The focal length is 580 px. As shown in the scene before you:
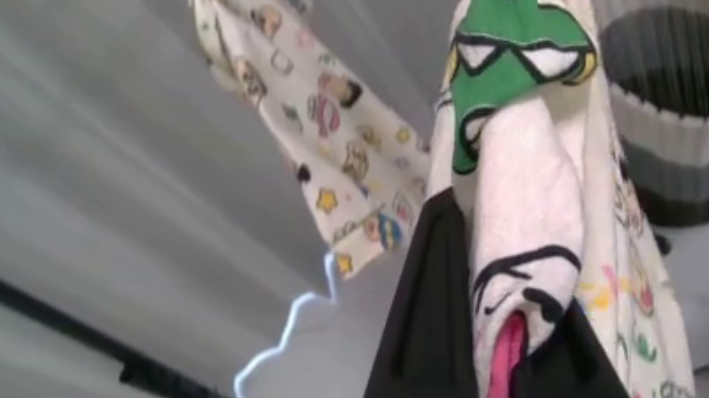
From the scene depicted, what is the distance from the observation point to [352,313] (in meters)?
1.519

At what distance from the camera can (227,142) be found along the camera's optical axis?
135.2 cm

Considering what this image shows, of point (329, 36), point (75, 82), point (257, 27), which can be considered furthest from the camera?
point (329, 36)

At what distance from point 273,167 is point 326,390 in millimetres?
570

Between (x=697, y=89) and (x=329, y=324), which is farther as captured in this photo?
(x=329, y=324)

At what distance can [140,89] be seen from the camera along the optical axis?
1.203 meters

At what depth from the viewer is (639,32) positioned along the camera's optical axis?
124.2 cm

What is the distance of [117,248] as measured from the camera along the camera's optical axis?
49.65 inches

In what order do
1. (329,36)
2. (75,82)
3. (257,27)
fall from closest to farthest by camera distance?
(257,27) < (75,82) < (329,36)

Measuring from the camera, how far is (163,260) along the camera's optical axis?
1333 millimetres

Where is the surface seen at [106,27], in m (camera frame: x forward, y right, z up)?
(1.133, -0.455, 0.319)

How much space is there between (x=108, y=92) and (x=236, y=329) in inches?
25.99

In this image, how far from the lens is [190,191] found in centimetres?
132.7

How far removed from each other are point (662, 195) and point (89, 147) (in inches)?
44.43

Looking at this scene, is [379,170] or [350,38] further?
[350,38]

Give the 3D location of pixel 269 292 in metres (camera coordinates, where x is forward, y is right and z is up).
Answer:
(1.543, -0.217, -0.250)

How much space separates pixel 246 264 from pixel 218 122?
0.366 meters

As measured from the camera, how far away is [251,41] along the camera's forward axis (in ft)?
1.908

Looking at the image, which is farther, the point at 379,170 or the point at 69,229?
the point at 69,229

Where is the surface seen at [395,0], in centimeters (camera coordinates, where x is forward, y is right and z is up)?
(151.4, 11.3, 51.7)

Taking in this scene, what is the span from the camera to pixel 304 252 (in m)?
1.578

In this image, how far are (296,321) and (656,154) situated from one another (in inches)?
40.52

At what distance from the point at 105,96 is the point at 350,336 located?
0.792 m
